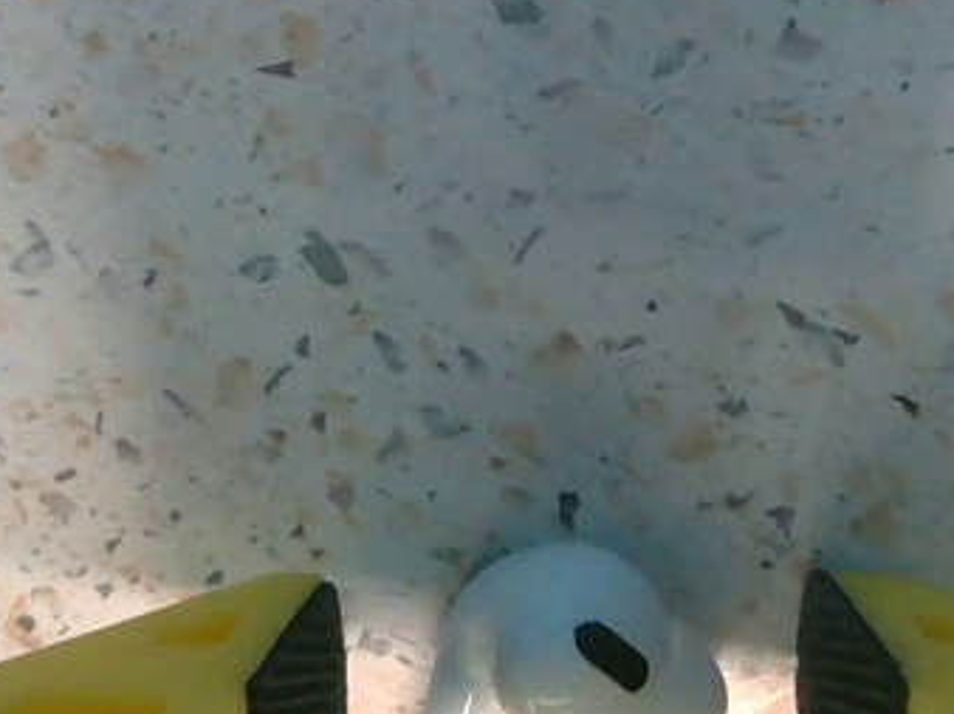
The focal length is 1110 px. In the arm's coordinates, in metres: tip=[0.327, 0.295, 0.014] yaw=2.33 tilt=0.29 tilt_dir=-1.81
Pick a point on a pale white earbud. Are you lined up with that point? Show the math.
Pale white earbud: pixel (560, 639)
Going straight down, the gripper lands at: (570, 630)
Gap right in the image ~ 0.001 m
Gap up in the image ~ 0.005 m
Image right, in the arm's axes = (cos(yaw), sin(yaw)) = (cos(2.33), sin(2.33)) = (-0.688, 0.725)
Image up, in the arm's axes = (-sin(yaw), cos(yaw)) = (-0.725, -0.688)
Move = gap right * image right + gap up * image up = 0.001 * (-0.688, 0.725) + 0.005 * (-0.725, -0.688) = (-0.004, -0.003) m
Goal = tip + move = (0.327, 0.295) + (-0.004, -0.003) = (0.323, 0.292) m
Length of the move = sqrt((-0.004)**2 + (-0.003)**2) = 0.005 m
Lined up (within 0.02 m)? 0.005 < 0.02, so yes
